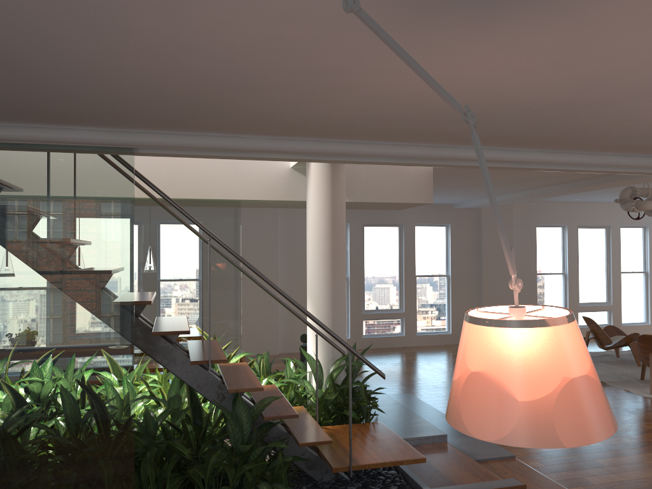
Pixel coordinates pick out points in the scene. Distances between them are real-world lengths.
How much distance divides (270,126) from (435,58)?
1061mm

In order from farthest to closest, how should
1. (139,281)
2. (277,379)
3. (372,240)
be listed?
(372,240), (277,379), (139,281)

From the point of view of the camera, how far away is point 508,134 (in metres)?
2.81

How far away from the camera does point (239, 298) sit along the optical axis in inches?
210

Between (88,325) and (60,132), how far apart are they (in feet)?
2.97

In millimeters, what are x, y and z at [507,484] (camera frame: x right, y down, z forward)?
(1088, 1440, 3392)

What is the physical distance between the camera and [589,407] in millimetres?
1107

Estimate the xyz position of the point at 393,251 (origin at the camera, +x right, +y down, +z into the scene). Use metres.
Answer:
(1.29, 0.14, 10.75)

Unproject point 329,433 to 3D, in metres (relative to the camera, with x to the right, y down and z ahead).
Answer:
(0.02, 1.29, 3.86)

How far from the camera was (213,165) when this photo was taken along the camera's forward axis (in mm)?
5143

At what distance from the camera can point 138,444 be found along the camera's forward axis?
322cm

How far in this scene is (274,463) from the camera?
3.20 meters

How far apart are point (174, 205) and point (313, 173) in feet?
5.84

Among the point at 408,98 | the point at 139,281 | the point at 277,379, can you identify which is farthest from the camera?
the point at 277,379

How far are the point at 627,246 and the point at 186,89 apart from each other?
1238 centimetres

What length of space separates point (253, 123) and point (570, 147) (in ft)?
5.91

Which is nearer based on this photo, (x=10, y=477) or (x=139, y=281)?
(x=10, y=477)

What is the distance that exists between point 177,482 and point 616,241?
11.4 metres

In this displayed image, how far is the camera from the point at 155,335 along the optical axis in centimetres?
300

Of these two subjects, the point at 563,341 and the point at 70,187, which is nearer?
the point at 563,341

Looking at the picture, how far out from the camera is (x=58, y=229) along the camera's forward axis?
8.72ft

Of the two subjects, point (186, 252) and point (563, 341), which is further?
point (186, 252)

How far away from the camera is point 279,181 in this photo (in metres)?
5.30
